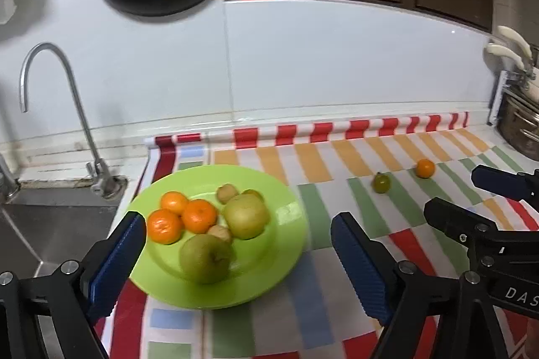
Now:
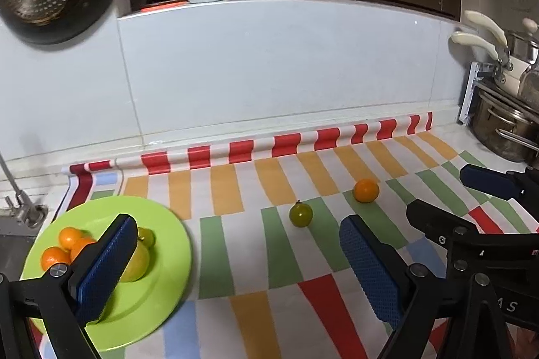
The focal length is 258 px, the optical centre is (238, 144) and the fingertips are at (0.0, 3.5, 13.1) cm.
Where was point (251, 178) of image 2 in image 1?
[331, 155]
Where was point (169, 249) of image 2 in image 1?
[280, 209]
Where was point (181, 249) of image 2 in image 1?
[292, 210]
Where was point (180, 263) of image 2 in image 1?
[296, 220]
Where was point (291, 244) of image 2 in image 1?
[376, 206]
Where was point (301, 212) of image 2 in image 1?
[382, 180]
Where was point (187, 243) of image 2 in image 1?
[298, 203]
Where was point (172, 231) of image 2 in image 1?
[281, 194]
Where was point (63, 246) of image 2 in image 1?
[167, 210]
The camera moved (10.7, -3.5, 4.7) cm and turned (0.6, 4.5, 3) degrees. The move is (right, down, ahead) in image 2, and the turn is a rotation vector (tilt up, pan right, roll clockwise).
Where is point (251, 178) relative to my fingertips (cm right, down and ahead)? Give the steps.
Match in image 1: (331, 155)
Lens distortion: too large to triangulate
Depth by eye ≈ 38.0 cm
Right of the camera = (x - centre x) * depth / focal length = (251 - 238) * 38.0 / 258 = 1.9 cm
Down from the camera = (y - centre y) * depth / focal length = (178 - 144) * 38.0 / 258 = 5.0 cm
Offset = (right, down, depth) - fingertips = (1.9, 5.0, 38.0) - (0.0, 3.5, 13.1) = (1.9, 1.5, 24.9) cm
If I closed now, would that point be between the fingertips? no
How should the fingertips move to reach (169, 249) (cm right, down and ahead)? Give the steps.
Match in image 1: (280, 209)
Lens distortion: too large to triangulate
Depth by eye ≈ 26.0 cm
Right of the camera ≈ -7.6 cm
Down from the camera ≈ 11.5 cm
Offset = (right, down, depth) - fingertips = (-7.6, 11.5, 26.0) - (0.0, 3.5, 13.1) = (-7.6, 8.0, 12.9) cm
If I closed now, would that point be between the fingertips? no
